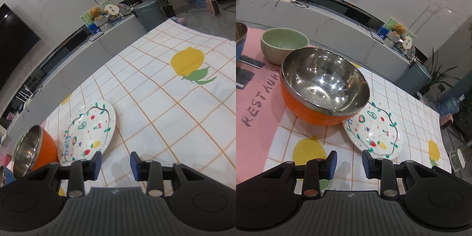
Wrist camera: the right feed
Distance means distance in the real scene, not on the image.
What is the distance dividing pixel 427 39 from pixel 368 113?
5.275ft

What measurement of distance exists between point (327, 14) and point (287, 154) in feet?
4.22

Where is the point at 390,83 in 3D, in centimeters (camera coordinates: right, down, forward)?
(11.8, -11.2, 41.8)

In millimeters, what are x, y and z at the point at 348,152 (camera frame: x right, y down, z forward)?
(-9, 52, 202)

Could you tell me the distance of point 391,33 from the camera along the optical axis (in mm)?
1173

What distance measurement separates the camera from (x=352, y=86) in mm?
204

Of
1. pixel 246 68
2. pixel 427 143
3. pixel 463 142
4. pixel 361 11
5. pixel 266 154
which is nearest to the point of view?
pixel 266 154

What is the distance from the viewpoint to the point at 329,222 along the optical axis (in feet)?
0.13

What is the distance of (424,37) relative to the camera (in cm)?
124.6

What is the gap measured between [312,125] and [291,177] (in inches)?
4.81

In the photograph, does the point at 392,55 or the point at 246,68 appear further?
the point at 392,55

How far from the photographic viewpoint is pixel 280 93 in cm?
19.1

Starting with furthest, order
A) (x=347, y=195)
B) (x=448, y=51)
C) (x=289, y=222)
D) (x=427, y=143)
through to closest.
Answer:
(x=448, y=51) > (x=427, y=143) > (x=347, y=195) > (x=289, y=222)

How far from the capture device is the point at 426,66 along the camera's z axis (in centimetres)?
153.3

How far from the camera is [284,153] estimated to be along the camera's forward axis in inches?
5.91

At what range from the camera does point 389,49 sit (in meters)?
1.19

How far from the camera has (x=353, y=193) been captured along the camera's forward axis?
0.193 ft

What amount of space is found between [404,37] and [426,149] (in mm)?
1359

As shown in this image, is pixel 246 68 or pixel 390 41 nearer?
pixel 246 68

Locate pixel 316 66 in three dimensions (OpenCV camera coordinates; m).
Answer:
(-0.057, -0.079, 0.193)

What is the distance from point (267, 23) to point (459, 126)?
3404 mm

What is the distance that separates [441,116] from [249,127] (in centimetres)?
235.6

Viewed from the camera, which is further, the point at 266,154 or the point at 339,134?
the point at 339,134
